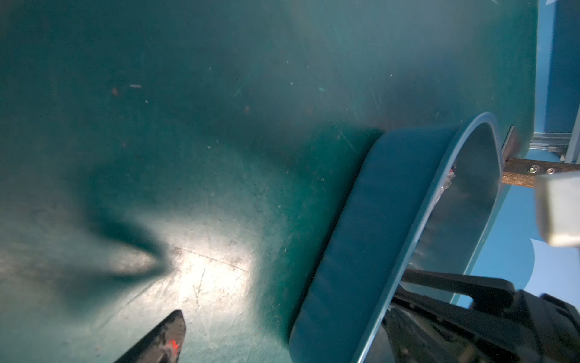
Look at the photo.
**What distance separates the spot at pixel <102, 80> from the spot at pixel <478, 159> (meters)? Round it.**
0.26m

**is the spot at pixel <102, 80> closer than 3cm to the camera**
no

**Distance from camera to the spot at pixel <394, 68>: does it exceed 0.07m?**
yes

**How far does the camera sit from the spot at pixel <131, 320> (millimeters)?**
104mm

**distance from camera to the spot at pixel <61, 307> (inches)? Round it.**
3in

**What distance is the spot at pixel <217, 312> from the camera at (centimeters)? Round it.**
13cm

